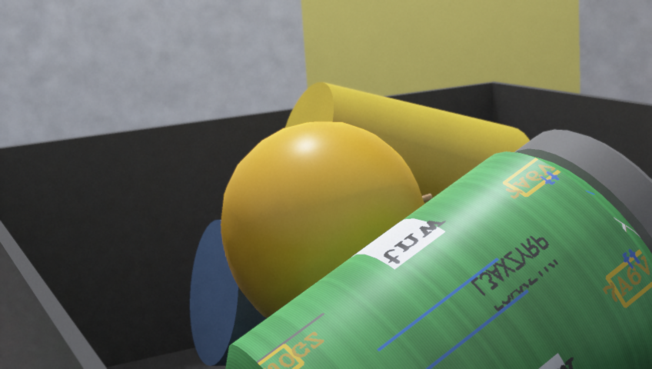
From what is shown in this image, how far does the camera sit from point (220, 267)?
0.429 m

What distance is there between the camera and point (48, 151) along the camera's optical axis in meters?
0.492

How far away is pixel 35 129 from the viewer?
3003mm

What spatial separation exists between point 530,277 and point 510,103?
0.311 meters

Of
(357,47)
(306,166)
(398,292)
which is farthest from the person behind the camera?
(357,47)

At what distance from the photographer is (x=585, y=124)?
0.521 metres

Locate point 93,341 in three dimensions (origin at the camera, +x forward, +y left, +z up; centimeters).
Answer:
(51.7, 11.5, -7.8)

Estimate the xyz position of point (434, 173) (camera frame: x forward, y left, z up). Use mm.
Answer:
(443, -46, 5)

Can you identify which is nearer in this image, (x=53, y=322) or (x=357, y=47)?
(x=53, y=322)

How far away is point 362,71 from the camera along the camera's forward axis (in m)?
1.487

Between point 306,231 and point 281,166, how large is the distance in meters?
0.026

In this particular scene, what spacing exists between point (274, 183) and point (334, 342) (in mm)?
95

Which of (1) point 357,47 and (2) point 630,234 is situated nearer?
(2) point 630,234

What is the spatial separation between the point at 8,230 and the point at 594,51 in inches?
100.66

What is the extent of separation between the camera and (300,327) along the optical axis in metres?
0.281

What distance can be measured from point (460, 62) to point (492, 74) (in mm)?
47

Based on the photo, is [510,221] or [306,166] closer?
[510,221]

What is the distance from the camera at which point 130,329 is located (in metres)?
0.524

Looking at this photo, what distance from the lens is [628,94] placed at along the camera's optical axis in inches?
113.28

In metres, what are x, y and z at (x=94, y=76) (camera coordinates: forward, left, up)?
(2.958, 0.656, 0.307)

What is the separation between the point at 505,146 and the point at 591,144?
0.157 meters

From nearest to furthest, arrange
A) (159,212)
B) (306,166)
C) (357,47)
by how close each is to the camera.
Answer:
(306,166), (159,212), (357,47)

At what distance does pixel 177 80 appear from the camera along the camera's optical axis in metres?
2.946
